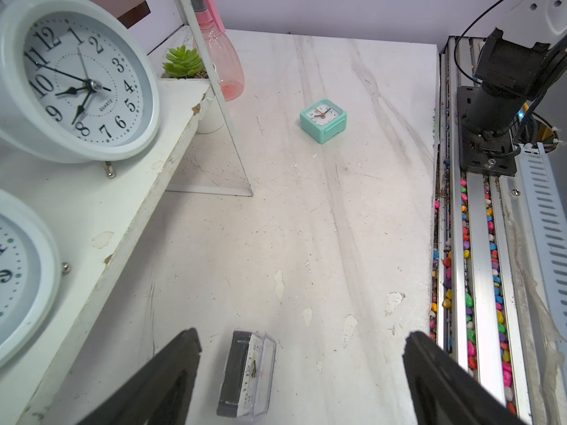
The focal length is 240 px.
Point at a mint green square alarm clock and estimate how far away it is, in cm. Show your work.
Location: (323, 117)
Edges: (306, 131), (340, 108)
Span in the image = √((340 − 306)² + (131 − 108)²) = 41 px
True span ≈ 7.0 cm
Distance from the camera = focal length × true span ÷ span in the image = 240 × 7.0 ÷ 41 = 41.0 cm
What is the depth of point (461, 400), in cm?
6.6
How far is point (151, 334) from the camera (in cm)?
26.7
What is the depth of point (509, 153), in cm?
35.2
